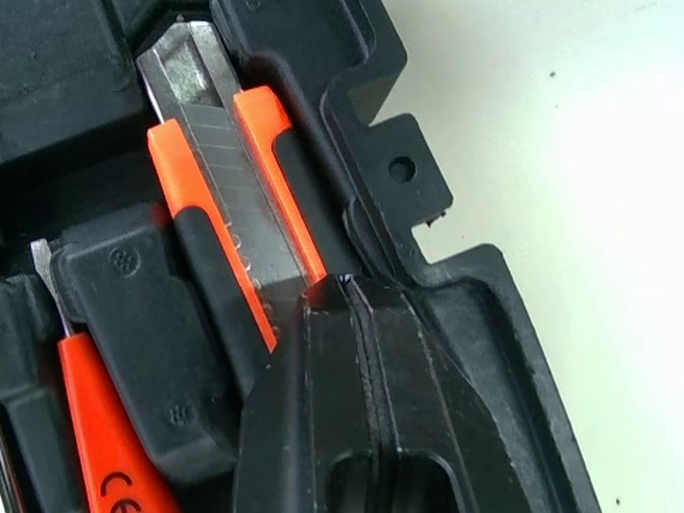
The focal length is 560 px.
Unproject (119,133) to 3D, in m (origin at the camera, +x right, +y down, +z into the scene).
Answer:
(-0.046, -0.026, 0.113)

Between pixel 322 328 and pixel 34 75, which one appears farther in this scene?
pixel 34 75

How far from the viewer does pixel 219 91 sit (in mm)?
110

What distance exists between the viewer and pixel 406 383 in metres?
0.066

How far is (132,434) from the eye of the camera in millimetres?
99

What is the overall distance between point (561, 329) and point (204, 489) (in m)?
0.086

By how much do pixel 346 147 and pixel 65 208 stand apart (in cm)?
6.1

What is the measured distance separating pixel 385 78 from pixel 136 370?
71mm

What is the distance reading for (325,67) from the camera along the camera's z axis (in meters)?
0.109

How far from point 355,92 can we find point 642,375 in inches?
3.62

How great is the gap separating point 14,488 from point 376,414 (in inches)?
3.03

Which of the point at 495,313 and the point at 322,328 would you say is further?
the point at 495,313

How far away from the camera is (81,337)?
0.331 feet

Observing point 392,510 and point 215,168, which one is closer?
point 392,510

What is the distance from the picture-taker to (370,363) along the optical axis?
68mm

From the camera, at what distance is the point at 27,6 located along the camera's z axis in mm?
107

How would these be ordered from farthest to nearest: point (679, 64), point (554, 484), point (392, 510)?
point (679, 64), point (554, 484), point (392, 510)

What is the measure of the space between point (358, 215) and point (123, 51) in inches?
2.31

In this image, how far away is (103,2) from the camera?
0.111 m

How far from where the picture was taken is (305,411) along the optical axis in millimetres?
62

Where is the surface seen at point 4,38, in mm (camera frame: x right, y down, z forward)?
(-67, -43, 106)

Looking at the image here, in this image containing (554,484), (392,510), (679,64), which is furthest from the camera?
(679,64)

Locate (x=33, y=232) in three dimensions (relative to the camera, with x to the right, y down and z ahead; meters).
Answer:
(-0.064, -0.005, 0.112)
